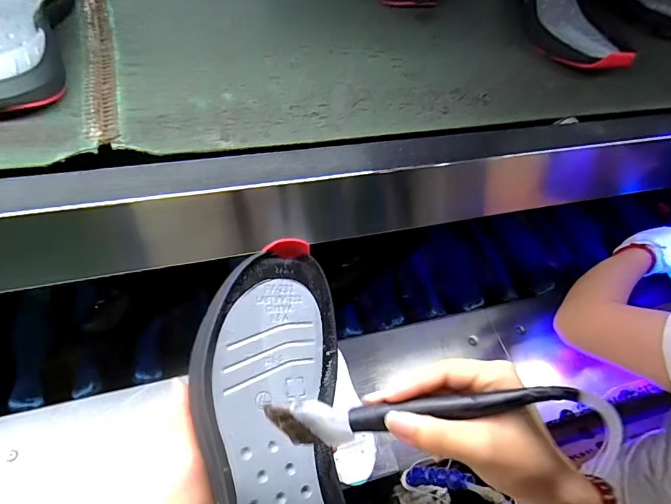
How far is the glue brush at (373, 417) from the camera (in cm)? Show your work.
Edge pixels: (267, 417), (578, 401)
Physical span parallel to the image plane ≈ 18.4 cm
Span in pixels = √((578 − 267)² + (417 − 401)²) = 311 px
Focal length ≈ 410 px
Depth = focal length × physical span / span in pixels = 410 × 18.4 / 311 = 24.3 cm
